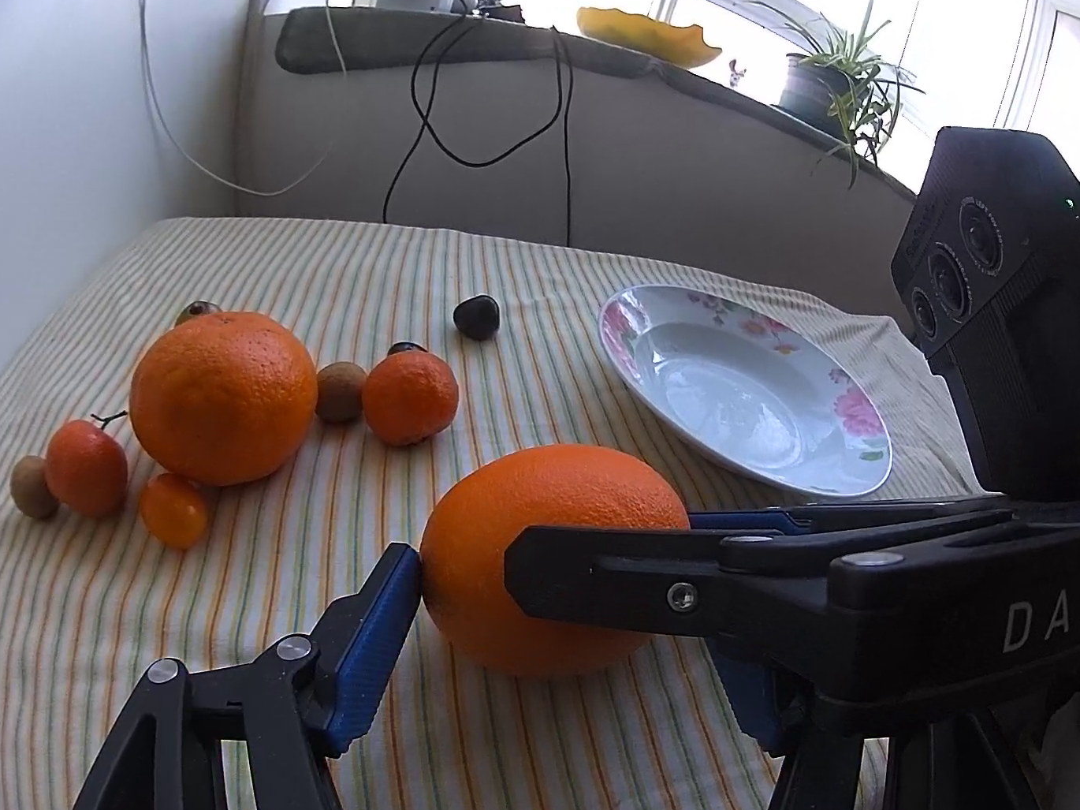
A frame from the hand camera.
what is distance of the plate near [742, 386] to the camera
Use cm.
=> 27.5 cm
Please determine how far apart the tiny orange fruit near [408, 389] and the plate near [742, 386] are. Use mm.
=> 196 mm
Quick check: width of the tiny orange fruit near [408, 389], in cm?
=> 3.9 cm
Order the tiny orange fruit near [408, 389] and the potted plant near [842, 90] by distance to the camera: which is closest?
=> the tiny orange fruit
